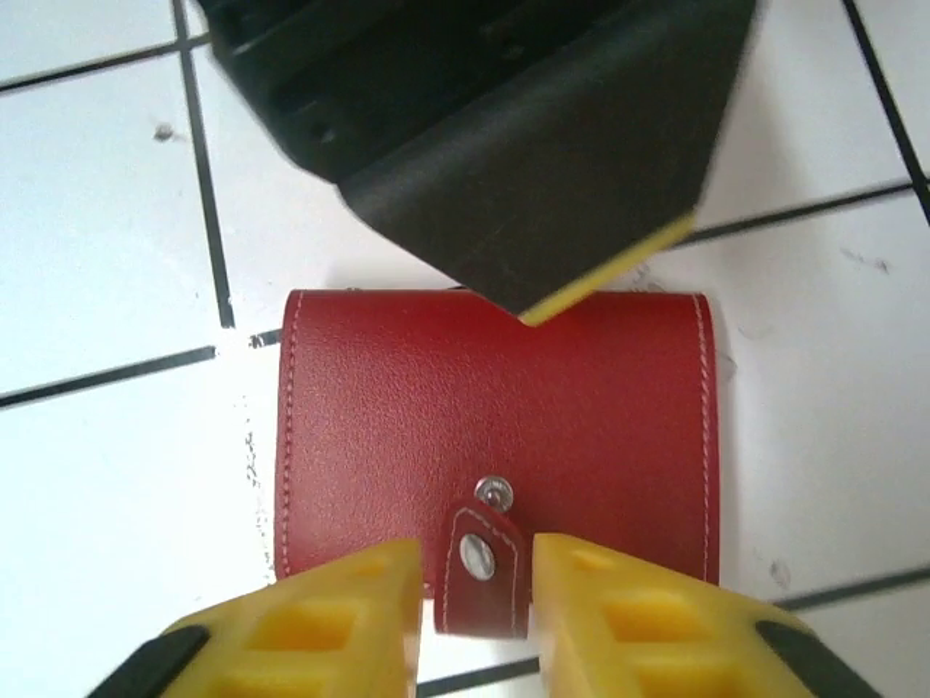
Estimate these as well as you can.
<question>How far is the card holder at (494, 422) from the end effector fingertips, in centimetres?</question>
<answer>5 centimetres</answer>
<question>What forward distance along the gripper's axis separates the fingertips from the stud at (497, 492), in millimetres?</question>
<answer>36 millimetres</answer>
